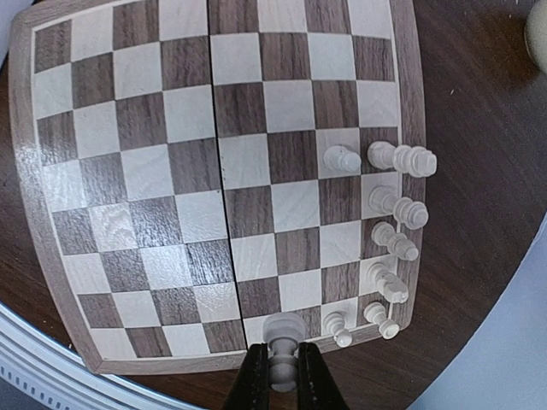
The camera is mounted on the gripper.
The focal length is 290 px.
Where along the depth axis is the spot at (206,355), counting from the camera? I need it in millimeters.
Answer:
194 mm
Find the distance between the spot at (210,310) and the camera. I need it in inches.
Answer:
7.3 in
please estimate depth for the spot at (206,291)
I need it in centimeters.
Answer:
18.2 cm
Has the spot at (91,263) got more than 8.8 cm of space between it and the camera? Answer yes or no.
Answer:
yes
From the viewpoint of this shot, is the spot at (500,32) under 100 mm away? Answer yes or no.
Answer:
no
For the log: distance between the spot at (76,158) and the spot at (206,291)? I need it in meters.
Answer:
0.120 m
